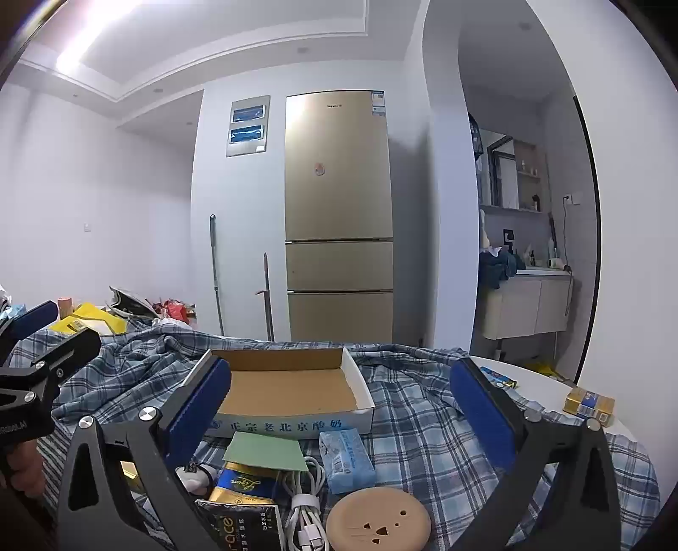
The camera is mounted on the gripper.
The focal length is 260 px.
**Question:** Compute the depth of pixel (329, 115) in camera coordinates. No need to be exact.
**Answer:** 1.1 m

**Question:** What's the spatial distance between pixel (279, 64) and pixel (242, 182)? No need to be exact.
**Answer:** 1.1 m

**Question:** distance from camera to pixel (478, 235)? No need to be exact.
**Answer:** 1.2 m

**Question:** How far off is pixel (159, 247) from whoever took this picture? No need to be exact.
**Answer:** 2.7 m

